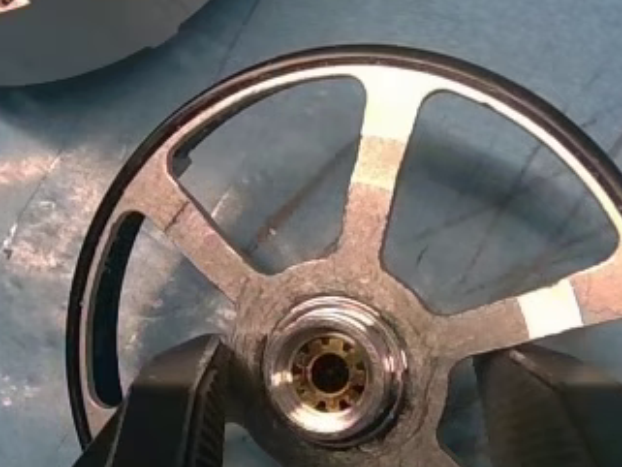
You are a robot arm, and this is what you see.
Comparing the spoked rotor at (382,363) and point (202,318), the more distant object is point (202,318).
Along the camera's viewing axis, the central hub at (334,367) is 9.5 cm out.
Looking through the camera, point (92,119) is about 15.1 cm away.
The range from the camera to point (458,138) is 13.7 cm.
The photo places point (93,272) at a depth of 10.4 cm.
